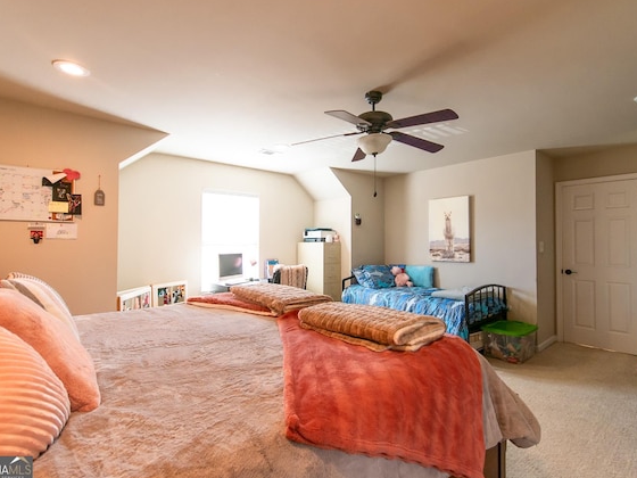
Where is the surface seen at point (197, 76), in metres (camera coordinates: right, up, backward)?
(-0.82, 1.10, -2.24)

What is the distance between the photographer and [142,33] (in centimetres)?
178

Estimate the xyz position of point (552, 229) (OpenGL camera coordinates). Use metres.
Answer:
(3.07, 0.13, -4.26)

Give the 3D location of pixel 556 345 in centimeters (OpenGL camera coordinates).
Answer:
(304, -135, -414)

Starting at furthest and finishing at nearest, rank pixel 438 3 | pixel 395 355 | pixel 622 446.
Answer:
pixel 622 446 > pixel 438 3 > pixel 395 355

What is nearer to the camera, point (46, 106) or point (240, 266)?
point (46, 106)

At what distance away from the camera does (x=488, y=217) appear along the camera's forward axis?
4286mm

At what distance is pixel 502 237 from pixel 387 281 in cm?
166

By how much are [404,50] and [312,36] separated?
0.55 metres

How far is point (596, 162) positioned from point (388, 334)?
4.39 meters

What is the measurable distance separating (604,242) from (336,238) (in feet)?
11.5

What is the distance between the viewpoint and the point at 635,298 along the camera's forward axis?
3763 mm

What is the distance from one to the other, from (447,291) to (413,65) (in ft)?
9.08

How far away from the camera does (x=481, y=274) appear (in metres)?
4.35

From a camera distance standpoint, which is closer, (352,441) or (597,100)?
(352,441)

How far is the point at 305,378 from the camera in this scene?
42.5 inches

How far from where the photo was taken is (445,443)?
3.53ft

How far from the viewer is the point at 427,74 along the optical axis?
2.17m

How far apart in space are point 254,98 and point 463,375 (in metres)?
2.33

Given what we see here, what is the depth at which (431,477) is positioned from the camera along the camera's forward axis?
1052mm

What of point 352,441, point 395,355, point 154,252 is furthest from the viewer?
point 154,252

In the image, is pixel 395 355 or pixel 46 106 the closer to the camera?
pixel 395 355

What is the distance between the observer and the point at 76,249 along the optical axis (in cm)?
291
